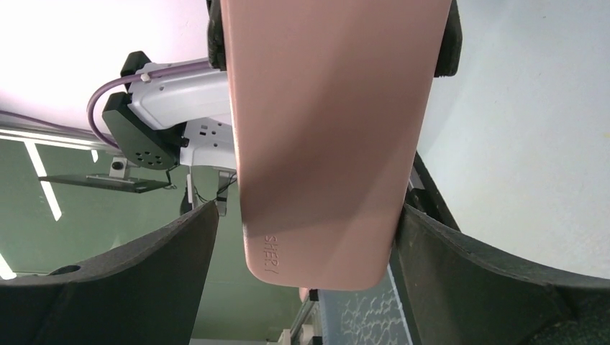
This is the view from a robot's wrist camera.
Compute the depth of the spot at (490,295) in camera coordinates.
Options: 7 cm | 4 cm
7 cm
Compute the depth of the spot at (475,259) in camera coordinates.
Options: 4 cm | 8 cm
8 cm
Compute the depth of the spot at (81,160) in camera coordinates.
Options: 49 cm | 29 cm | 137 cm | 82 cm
82 cm
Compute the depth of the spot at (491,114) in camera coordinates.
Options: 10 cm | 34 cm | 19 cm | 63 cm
34 cm
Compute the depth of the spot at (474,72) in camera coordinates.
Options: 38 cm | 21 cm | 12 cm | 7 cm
38 cm
